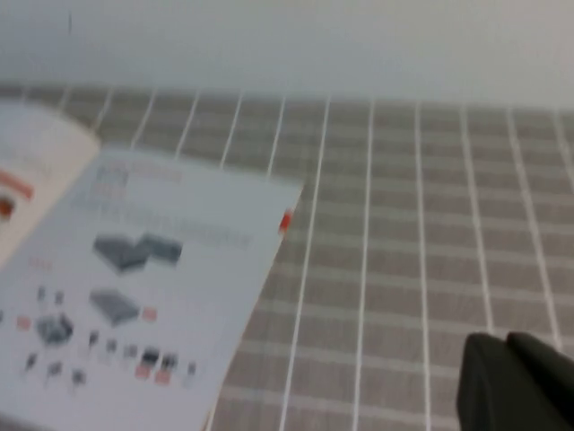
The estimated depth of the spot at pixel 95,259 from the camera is 17.5 in.
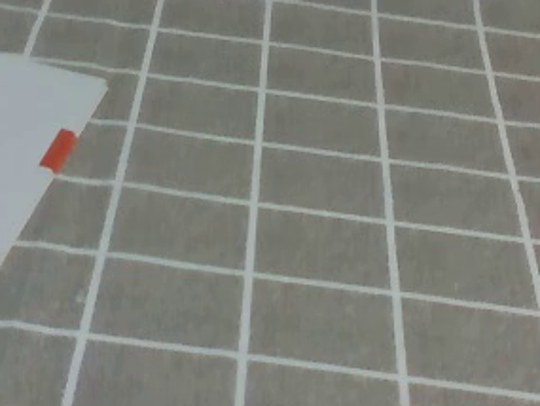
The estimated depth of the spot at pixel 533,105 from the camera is 18.7 in.
